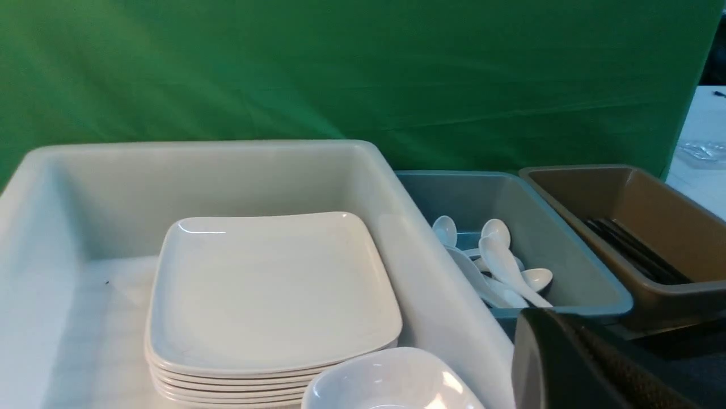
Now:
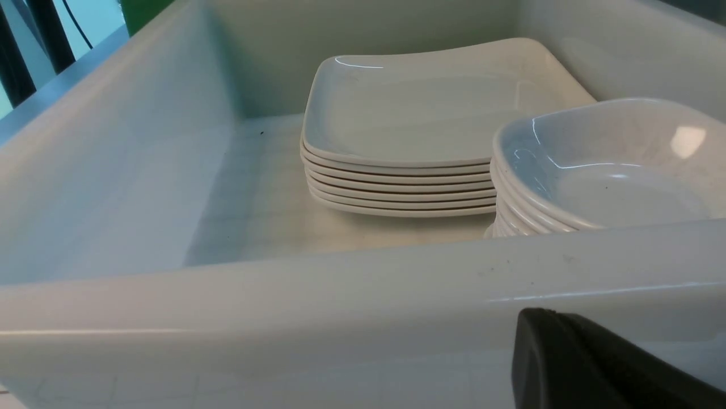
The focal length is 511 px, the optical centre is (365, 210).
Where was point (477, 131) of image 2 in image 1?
[305, 321]
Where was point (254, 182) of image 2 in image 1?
[98, 350]
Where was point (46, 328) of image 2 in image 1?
out of view
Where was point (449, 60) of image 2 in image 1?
[289, 227]
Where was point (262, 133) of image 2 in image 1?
[108, 281]
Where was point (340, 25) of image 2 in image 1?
[192, 184]
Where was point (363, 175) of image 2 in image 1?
[203, 380]
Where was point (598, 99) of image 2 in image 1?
[399, 293]
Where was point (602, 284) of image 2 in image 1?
out of view
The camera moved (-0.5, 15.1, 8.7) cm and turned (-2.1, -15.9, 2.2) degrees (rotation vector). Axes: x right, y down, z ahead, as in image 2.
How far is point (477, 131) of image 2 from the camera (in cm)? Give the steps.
Same point in image 1: (305, 321)
Lens distortion: small
Without the rotation = (305, 321) rotated by (2.1, 15.9, -2.2) degrees = (452, 302)
Parallax in y = 302 − 131 = 171 px
Pixels from centre = 302 − 210 = 92 px
Depth = (focal length × move down − pixels from centre × move ahead) / parallax = (511 × 15.1 − 92 × 8.7) / 171 = (7716.1 − 800.4) / 171 = 6915.7 / 171 = 40.4 cm
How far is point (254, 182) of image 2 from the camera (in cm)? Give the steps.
Same point in image 1: (98, 350)
Lens distortion: small
Without the rotation = (98, 350) rotated by (2.1, 15.9, -2.2) degrees = (265, 324)
Parallax in y = 324 − 182 = 142 px
Pixels from centre = 324 − 210 = 114 px
Depth = (focal length × move down − pixels from centre × move ahead) / parallax = (511 × 15.1 − 114 × 8.7) / 142 = (7716.1 − 991.8) / 142 = 6724.3 / 142 = 47.4 cm
